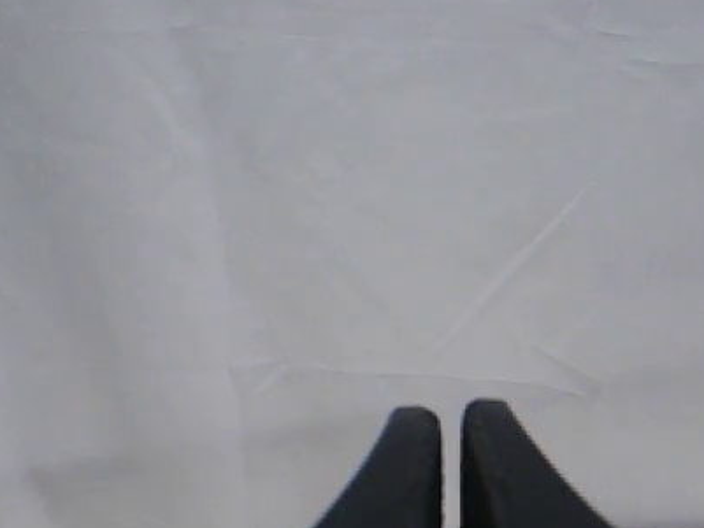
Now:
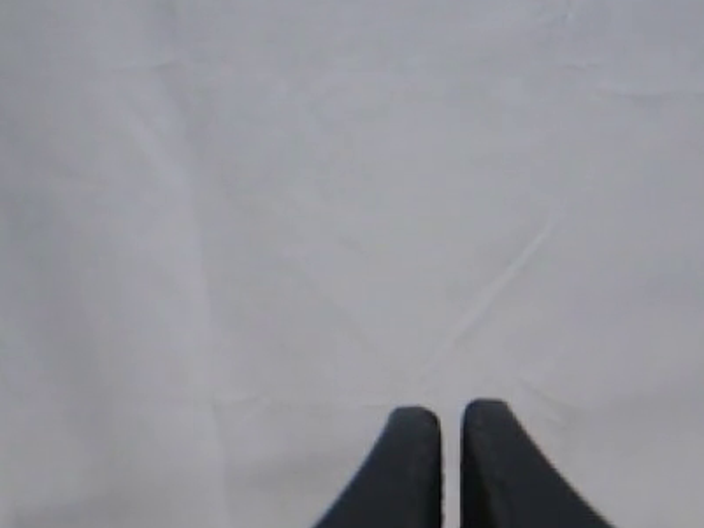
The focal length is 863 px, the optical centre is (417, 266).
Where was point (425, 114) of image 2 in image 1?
[449, 79]
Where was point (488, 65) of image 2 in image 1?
[516, 28]
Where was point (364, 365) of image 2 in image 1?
[383, 335]
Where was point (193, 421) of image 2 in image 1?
[211, 388]
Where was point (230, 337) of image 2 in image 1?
[248, 305]
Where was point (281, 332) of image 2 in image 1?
[299, 300]
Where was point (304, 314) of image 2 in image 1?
[322, 283]
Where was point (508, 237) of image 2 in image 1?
[532, 208]
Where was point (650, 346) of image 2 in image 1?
[675, 320]
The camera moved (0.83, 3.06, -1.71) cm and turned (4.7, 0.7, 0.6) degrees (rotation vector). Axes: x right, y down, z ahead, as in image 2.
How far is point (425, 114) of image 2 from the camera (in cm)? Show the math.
In image 1: (449, 79)
Lens distortion: small
Without the rotation = (449, 79) rotated by (-4.7, -0.7, -0.6) degrees = (436, 152)
Shift in y = 152 - 114 = 38 px
Pixels from centre = 152 - 266 = -114 px
Depth = (focal length * move down - pixels from centre * move ahead) / shift = (863 * 3.06 - (-114) * (-1.71)) / 38 = (2640.78 - 194.94) / 38 = 2445.84 / 38 = 64.4 cm
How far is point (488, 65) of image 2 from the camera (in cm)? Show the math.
In image 1: (516, 28)
Lens distortion: small
Without the rotation = (516, 28) rotated by (-4.7, -0.7, -0.6) degrees = (501, 102)
Shift in y = 102 - 65 = 37 px
Pixels from centre = 102 - 266 = -164 px
Depth = (focal length * move down - pixels from centre * move ahead) / shift = (863 * 3.06 - (-164) * (-1.71)) / 37 = (2640.78 - 280.44) / 37 = 2360.34 / 37 = 63.8 cm
